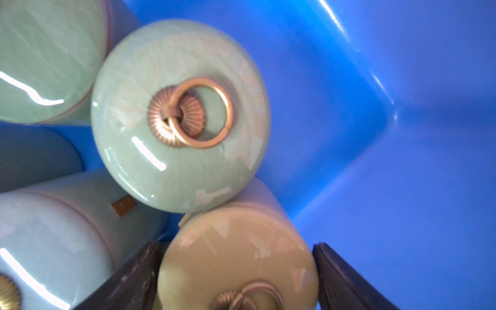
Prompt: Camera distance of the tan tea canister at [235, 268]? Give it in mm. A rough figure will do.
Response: 68

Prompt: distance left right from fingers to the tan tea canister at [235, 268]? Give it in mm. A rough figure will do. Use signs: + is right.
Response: -2

